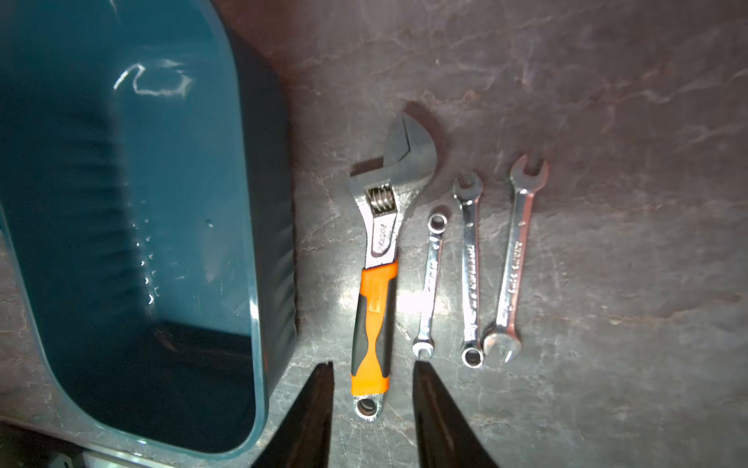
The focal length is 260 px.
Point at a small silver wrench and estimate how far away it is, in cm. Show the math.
Location: (500, 335)
Edge pixels: (500, 352), (528, 174)
Size in pixels = √((528 − 500)² + (352 − 174)²) = 180 px
Actual size ≈ 10.9 cm
Depth = focal length × actual size ÷ size in pixels = 260 × 10.9 ÷ 180 = 15.7 cm
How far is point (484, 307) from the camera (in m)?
0.173
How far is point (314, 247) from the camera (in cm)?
18.9
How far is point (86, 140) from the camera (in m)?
0.195
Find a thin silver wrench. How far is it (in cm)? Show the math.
Location: (466, 192)
Edge pixels: (468, 185), (468, 366)
Size in pixels = 366 − 185 = 181 px
Actual size ≈ 11.3 cm
Depth = focal length × actual size ÷ size in pixels = 260 × 11.3 ÷ 181 = 16.2 cm
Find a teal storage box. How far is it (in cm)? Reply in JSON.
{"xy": [146, 178], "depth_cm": 20.3}
